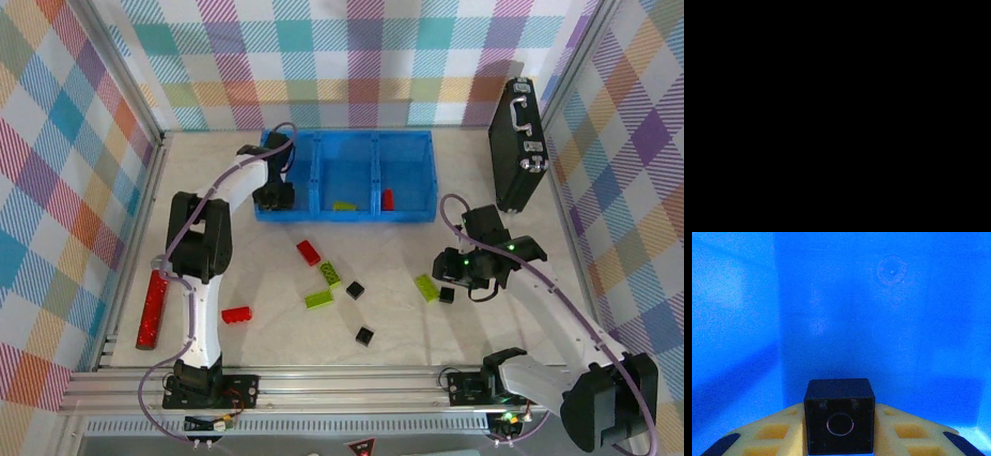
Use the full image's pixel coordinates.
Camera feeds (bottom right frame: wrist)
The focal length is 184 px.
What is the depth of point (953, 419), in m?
0.112
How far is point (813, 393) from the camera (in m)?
0.085
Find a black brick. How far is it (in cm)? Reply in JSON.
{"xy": [839, 400], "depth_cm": 8.1}
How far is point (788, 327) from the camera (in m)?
0.103
